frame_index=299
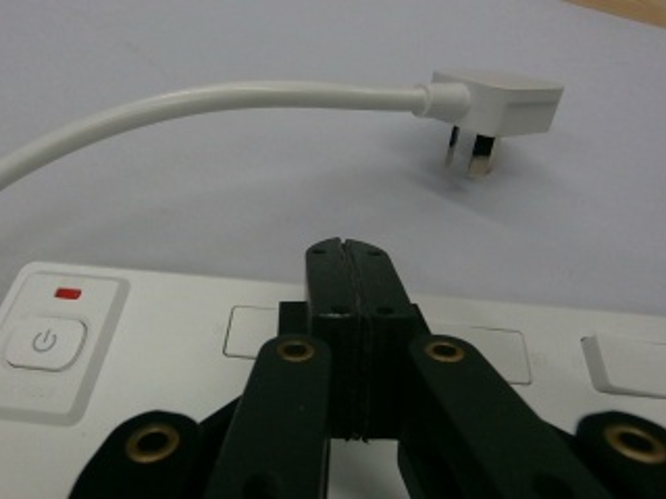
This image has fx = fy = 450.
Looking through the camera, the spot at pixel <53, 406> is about 0.10 meters away.
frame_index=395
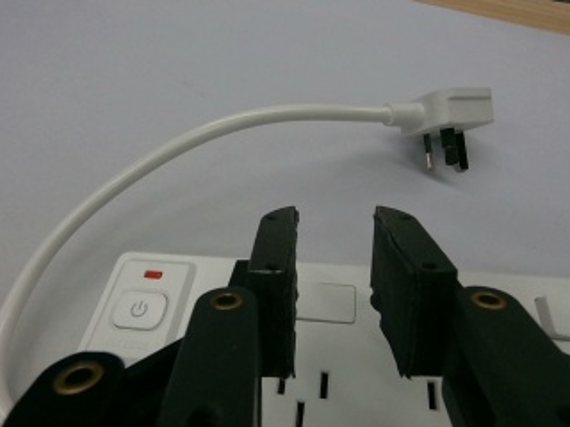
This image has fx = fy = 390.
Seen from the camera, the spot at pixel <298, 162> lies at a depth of 0.21 meters.
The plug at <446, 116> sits 0.17 meters from the camera.
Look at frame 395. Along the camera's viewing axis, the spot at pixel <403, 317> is 0.08 meters out.
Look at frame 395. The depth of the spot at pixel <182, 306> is 0.13 meters.
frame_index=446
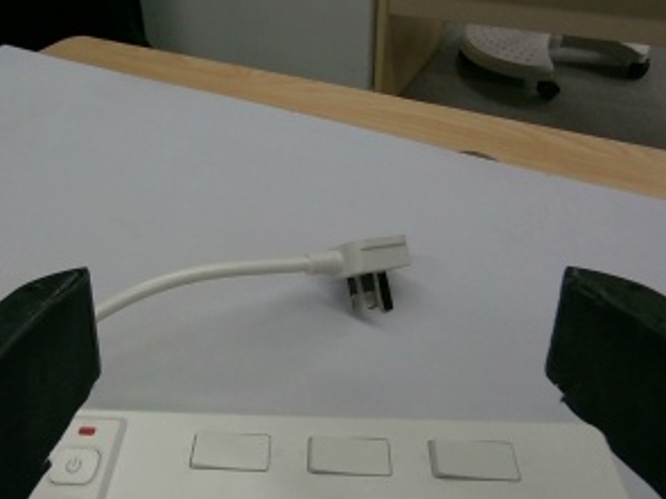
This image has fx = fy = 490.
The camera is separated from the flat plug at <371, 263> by 0.24 meters.
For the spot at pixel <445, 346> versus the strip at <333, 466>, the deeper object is the spot at pixel <445, 346>.
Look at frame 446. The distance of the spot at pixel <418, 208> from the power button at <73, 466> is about 0.24 meters.
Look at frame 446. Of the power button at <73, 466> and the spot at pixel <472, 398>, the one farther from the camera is the spot at pixel <472, 398>.
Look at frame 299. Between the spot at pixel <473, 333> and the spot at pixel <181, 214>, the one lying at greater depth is the spot at pixel <181, 214>.
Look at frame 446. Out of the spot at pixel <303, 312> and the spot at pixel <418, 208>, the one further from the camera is the spot at pixel <418, 208>.
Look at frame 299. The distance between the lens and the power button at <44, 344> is 0.10 meters.
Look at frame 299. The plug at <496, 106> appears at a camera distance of 0.15 meters.
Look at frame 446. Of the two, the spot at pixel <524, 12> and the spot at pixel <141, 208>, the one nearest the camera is the spot at pixel <141, 208>.
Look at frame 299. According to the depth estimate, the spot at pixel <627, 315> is 0.12 meters from the camera.
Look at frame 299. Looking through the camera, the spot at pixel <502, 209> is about 0.17 meters away.
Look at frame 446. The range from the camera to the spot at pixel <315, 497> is 0.17 meters.
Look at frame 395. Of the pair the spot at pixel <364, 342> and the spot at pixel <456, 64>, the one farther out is the spot at pixel <456, 64>.
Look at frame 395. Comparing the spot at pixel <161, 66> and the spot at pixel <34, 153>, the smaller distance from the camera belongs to the spot at pixel <34, 153>.
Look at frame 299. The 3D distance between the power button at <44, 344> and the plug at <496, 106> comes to 0.15 meters.
